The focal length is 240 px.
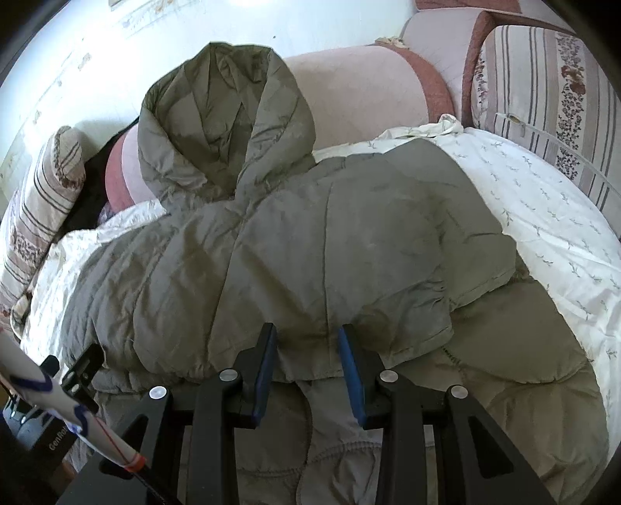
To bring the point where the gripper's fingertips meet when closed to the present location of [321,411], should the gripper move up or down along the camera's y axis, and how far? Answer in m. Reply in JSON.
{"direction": "down", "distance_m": 0.047}

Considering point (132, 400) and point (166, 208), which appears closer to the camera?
point (132, 400)

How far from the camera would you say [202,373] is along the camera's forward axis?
5.08 inches

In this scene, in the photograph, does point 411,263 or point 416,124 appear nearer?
point 411,263

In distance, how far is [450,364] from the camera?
11.3cm

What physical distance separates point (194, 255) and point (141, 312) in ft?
0.202

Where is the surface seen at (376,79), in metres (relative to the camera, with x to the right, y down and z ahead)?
(0.134, -0.361, 0.339)

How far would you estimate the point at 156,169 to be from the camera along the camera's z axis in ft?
0.936

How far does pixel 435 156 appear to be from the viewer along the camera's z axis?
0.653 ft

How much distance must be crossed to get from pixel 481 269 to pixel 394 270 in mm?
75

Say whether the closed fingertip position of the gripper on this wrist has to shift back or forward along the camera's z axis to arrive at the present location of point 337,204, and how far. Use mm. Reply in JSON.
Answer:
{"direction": "forward", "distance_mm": 33}

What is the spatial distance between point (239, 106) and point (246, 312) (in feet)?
1.086

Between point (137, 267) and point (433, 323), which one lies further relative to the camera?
point (137, 267)

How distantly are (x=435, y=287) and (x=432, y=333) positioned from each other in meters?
0.025

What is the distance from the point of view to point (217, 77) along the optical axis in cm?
26.5

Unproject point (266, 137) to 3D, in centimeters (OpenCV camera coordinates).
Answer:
(-5.6, -18.1, 29.5)

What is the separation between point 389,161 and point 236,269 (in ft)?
0.604

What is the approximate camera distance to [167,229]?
0.677 ft

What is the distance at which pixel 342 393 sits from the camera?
0.123m

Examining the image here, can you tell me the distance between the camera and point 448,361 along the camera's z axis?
115 millimetres

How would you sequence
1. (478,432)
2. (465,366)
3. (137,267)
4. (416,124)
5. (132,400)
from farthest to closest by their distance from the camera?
(416,124) → (137,267) → (132,400) → (465,366) → (478,432)

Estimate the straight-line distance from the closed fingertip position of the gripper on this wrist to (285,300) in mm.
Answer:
23

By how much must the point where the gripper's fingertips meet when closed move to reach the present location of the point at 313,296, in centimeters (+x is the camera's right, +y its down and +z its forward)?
(0.3, -2.0, 0.2)

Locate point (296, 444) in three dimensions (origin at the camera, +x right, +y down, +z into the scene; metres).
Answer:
(-0.006, 0.102, 0.109)

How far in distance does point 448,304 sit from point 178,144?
38.0 cm

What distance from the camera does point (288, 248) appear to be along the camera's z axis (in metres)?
0.155

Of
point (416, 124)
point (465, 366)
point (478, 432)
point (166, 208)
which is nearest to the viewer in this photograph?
point (478, 432)
